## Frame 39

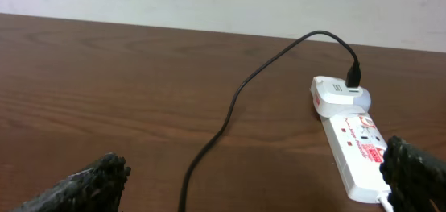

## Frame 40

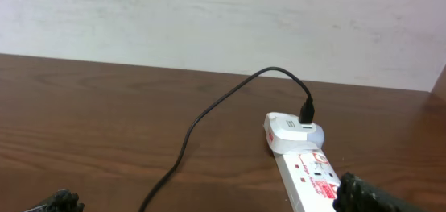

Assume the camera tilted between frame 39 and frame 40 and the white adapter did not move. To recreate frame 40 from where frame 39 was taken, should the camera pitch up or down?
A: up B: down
A

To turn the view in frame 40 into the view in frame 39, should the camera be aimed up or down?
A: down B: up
A

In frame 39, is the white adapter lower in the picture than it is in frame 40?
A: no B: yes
A

